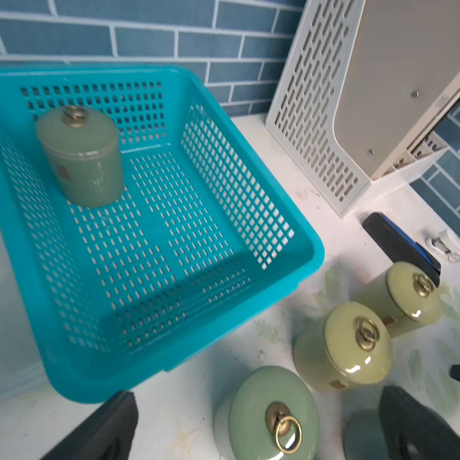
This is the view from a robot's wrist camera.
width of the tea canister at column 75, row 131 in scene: 7.9 centimetres
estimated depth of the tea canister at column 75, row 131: 28.6 centimetres
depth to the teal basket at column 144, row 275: 32.6 centimetres
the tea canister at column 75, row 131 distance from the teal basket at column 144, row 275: 17.0 centimetres
